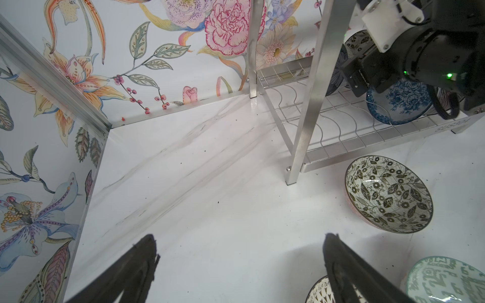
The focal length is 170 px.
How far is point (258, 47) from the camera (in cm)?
47.5
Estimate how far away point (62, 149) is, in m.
0.40
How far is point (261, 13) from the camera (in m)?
0.30
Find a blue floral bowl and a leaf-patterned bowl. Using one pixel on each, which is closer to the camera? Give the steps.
Blue floral bowl: pixel (396, 106), depth ≈ 37.1 cm
Leaf-patterned bowl: pixel (389, 197), depth ≈ 29.8 cm
Comparison: 29.8 < 37.1
Answer: leaf-patterned bowl
